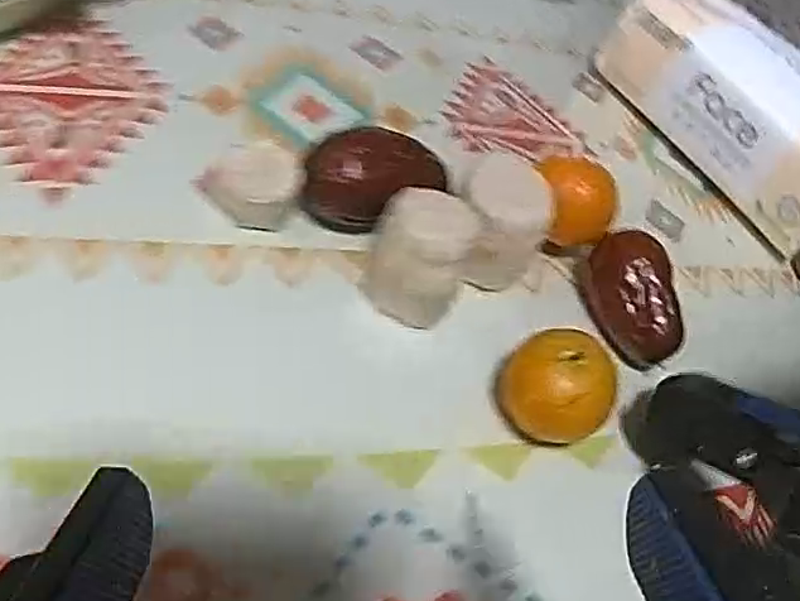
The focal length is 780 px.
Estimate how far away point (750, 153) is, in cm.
31.9
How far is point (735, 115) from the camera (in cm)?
31.9
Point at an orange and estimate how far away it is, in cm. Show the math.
Location: (558, 384)
Opposite edges: (516, 429), (601, 344)
Size in the image = sqrt((601 - 516)**2 + (429 - 344)**2) = 120 px
Physical size ~ 3.4 cm
Distance = focal length * physical size / size in the image = 780 * 3.4 / 120 = 22.1 cm
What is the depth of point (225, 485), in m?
0.183
